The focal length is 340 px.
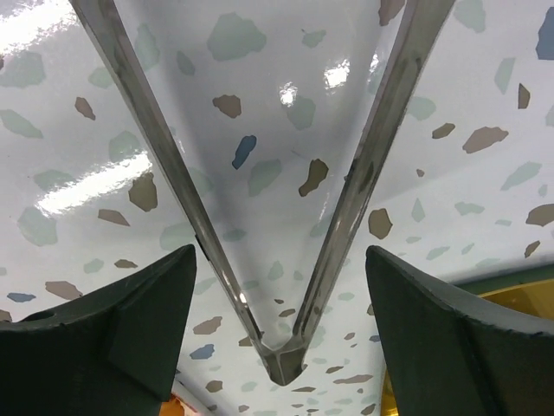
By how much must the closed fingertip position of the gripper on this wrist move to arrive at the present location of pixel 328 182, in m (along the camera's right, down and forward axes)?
(0.022, -0.032, 0.007)

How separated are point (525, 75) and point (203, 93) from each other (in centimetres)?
13.2

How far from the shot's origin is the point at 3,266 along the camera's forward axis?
156 mm

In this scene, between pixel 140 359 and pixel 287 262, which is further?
pixel 287 262

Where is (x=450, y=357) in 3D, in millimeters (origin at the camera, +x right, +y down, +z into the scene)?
(37, 32, 75)

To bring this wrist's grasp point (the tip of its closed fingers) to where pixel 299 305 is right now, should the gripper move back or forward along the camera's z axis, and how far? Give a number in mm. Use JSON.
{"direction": "forward", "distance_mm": 53}

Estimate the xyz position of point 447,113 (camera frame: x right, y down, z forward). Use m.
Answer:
(0.070, -0.043, 0.145)

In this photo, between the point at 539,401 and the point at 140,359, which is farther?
the point at 140,359

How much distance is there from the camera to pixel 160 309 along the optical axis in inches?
4.17

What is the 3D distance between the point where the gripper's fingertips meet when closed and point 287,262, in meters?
0.03

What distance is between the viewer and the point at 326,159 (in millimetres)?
149

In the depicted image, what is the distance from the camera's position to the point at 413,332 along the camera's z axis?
9.7cm

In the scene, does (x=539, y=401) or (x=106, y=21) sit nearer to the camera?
(x=539, y=401)

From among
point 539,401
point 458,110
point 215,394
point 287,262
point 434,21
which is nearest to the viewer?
point 539,401

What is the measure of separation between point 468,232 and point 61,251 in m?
0.21

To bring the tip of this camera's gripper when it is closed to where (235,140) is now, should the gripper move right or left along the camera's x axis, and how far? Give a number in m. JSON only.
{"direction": "left", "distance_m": 0.018}

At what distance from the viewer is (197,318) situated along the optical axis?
19.6cm

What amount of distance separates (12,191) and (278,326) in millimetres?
152

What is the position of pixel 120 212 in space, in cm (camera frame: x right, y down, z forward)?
(-7.2, 0.0, 14.9)

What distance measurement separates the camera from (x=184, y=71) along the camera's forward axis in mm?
120

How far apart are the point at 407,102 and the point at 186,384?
0.728 ft

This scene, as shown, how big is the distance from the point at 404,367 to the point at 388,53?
110 millimetres

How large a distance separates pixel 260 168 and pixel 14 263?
0.402 feet

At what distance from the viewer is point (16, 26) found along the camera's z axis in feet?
0.35

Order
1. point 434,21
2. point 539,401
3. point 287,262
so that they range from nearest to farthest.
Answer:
1. point 539,401
2. point 434,21
3. point 287,262

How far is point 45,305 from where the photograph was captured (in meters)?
0.17

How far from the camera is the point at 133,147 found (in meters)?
0.13
